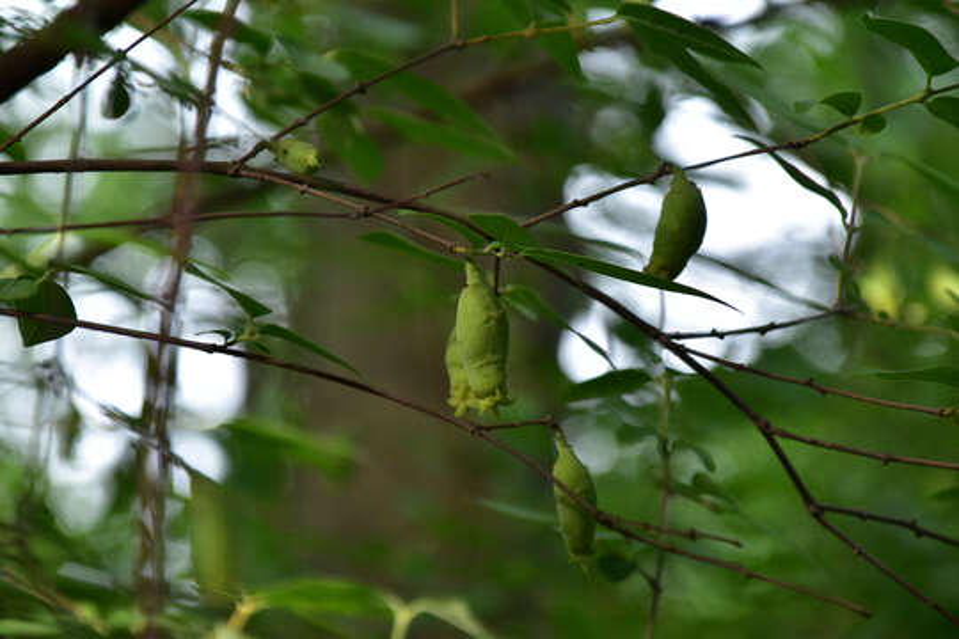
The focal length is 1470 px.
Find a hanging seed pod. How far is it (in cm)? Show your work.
Location: (482, 341)
Endpoints: (473, 263), (489, 409)
Size in pixels = √((489 - 473)² + (409 - 263)²) = 147 px
Actual size ≈ 5.7 cm
Depth = focal length · actual size / size in pixels = 1470 · 5.7 / 147 = 57.0 cm
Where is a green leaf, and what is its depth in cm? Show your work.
Location: (615, 272)
Endpoints: (524, 249), (736, 309)
Size in pixels = √((736 - 524)² + (309 - 249)²) = 220 px
Actual size ≈ 8.4 cm
Depth = focal length · actual size / size in pixels = 1470 · 8.4 / 220 = 56.1 cm
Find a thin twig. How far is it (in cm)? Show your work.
Location: (759, 426)
Endpoints: (528, 260), (958, 622)
Size in pixels = √((958 - 528)² + (622 - 260)²) = 562 px
Actual size ≈ 23.7 cm
Depth = focal length · actual size / size in pixels = 1470 · 23.7 / 562 = 62.0 cm
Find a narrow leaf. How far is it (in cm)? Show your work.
Location: (322, 599)
Endpoints: (249, 595), (384, 602)
Size in pixels = √((384 - 249)² + (602 - 595)²) = 135 px
Actual size ≈ 5.6 cm
Depth = focal length · actual size / size in pixels = 1470 · 5.6 / 135 = 61.0 cm
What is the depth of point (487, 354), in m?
0.575
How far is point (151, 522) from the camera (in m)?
0.476
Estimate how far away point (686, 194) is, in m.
0.587
